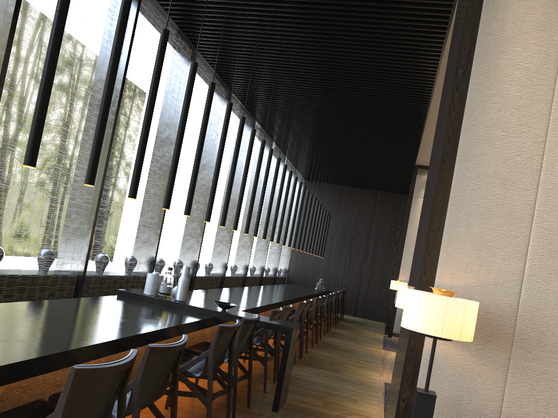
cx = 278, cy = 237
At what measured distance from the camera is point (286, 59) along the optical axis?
20.8ft

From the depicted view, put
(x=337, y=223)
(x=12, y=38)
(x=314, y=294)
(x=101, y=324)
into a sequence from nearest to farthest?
(x=101, y=324)
(x=12, y=38)
(x=314, y=294)
(x=337, y=223)

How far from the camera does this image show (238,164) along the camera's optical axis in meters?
9.21

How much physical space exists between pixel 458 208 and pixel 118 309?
2.69m

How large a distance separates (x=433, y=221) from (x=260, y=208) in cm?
401

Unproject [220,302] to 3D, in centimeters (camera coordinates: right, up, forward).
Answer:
(-57, -64, 475)

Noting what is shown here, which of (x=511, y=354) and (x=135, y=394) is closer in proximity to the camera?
(x=135, y=394)

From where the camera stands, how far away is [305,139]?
10242 mm

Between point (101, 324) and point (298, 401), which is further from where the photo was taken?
point (298, 401)

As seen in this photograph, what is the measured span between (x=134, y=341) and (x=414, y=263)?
2084 millimetres

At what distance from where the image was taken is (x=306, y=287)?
12.8 metres

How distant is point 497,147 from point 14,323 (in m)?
3.03

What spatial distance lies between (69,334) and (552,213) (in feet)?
9.42

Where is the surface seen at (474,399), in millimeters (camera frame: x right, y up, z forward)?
(1140, -945, 2807)

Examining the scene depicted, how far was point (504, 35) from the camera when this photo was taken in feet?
9.63

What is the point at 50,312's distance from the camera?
10.9 feet

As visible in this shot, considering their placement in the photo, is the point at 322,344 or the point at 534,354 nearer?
the point at 534,354

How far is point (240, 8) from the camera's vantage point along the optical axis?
17.4 ft

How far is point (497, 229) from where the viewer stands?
9.37 feet

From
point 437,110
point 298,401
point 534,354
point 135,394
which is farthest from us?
point 437,110

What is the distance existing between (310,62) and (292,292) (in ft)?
16.7

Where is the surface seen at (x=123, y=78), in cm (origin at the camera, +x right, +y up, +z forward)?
(-164, 169, 509)

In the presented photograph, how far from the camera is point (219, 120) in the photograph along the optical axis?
26.1 feet
